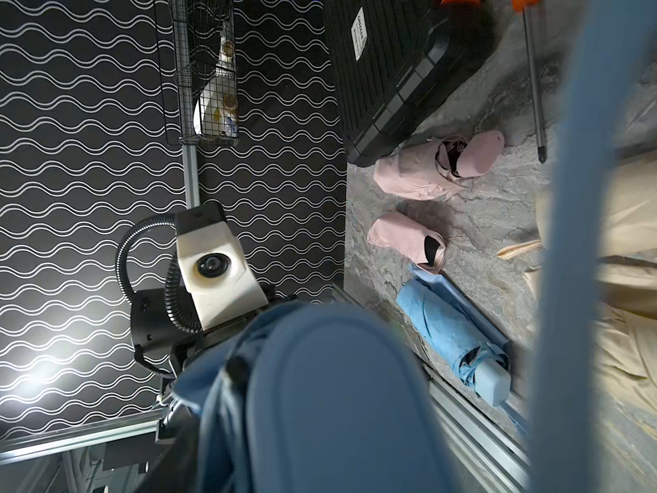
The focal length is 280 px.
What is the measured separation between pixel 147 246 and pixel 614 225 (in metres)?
0.760

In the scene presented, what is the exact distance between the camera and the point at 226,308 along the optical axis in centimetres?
17.0

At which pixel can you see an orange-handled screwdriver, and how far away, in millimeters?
(532, 85), 310 millimeters

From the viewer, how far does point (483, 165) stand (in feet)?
1.088

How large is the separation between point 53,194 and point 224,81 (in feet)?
1.439

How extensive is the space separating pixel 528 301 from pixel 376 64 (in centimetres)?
36.4

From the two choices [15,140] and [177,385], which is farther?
[15,140]

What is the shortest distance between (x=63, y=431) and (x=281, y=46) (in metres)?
1.048

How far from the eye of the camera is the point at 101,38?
0.521 meters

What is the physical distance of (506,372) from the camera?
0.336 metres

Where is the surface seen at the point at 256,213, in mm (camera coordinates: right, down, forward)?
(-197, -83, 717)

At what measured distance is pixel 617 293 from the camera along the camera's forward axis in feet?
0.851

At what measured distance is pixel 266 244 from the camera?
745 millimetres

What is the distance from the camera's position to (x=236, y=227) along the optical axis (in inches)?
27.75

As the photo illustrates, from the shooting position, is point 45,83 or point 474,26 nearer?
point 474,26

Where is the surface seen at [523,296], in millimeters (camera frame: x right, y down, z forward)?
(217, 52, 339)

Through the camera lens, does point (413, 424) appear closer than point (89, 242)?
Yes

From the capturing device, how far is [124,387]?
0.661 meters

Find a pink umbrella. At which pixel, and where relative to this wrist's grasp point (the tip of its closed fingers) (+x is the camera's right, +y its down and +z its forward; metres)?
(427, 174), offset (0.136, -0.137, 0.278)
